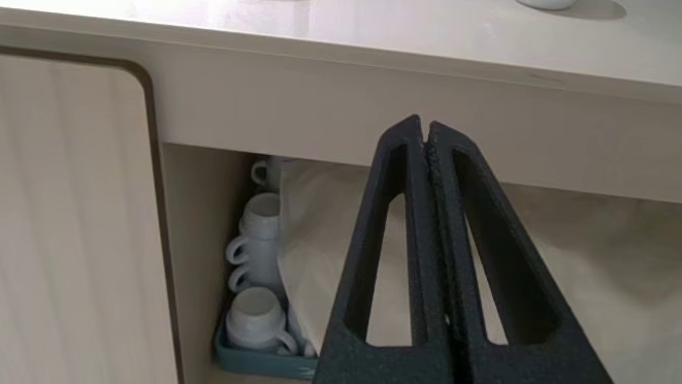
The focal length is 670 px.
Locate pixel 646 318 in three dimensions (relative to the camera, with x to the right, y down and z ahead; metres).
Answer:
(0.336, 0.139, 0.731)

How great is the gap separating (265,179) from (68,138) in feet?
1.234

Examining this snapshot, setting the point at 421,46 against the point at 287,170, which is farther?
the point at 287,170

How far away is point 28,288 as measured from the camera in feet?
2.138

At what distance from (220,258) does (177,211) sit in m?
0.214

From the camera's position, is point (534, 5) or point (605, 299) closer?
point (534, 5)

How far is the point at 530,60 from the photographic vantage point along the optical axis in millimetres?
480

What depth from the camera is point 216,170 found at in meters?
0.749

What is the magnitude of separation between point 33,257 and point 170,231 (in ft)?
0.426

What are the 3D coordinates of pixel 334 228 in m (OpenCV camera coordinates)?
(-0.007, 0.042, 0.792)

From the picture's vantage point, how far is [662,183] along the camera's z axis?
0.519 metres

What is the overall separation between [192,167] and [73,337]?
0.693ft

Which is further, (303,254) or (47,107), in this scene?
(303,254)

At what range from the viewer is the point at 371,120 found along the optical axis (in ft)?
1.682

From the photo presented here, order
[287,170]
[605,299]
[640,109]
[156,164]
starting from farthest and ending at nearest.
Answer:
[287,170]
[605,299]
[156,164]
[640,109]

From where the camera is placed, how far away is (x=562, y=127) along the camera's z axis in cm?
49.6

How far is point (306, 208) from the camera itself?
81.4 cm

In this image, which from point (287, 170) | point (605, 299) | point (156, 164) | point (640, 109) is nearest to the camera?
point (640, 109)

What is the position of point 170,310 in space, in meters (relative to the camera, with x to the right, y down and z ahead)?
(-0.161, 0.111, 0.650)

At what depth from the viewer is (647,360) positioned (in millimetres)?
745

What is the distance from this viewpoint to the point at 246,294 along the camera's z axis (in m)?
0.847

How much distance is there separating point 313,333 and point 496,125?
1.258 feet

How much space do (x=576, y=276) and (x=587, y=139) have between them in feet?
0.912
